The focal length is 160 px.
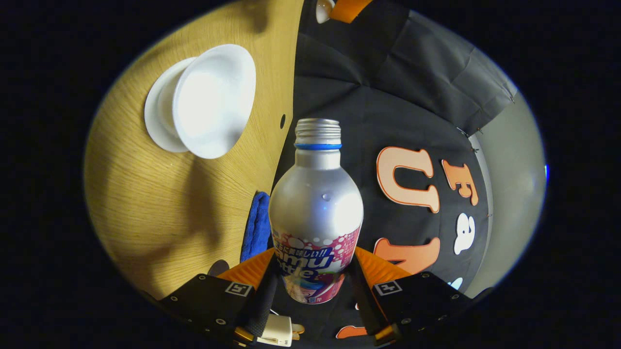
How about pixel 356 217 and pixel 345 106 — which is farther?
pixel 345 106

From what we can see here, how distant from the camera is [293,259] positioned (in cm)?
8.7

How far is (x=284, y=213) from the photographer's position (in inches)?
3.21

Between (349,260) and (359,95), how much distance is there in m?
0.654

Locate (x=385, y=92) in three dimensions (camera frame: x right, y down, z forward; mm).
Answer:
(323, -428, 532)

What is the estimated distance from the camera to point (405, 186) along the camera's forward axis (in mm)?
483

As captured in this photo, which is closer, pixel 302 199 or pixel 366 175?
pixel 302 199

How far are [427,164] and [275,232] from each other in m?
0.623

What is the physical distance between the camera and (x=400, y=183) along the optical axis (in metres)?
0.486

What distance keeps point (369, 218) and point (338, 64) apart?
0.739 metres

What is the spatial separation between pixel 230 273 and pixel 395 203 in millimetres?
522

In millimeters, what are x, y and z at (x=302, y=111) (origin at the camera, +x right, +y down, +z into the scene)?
(-35, -301, 566)

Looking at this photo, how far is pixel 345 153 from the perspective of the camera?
1.760 feet

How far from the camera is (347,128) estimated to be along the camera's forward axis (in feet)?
1.781

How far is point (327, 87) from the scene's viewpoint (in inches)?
21.45

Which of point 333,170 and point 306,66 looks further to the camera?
point 306,66

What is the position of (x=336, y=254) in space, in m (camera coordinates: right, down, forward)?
(0.015, 0.053, 0.085)

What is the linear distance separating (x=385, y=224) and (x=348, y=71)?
72.1cm

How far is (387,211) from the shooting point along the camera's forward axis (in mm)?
469

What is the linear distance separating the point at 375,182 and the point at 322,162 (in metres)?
0.467

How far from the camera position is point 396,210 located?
1.527 feet
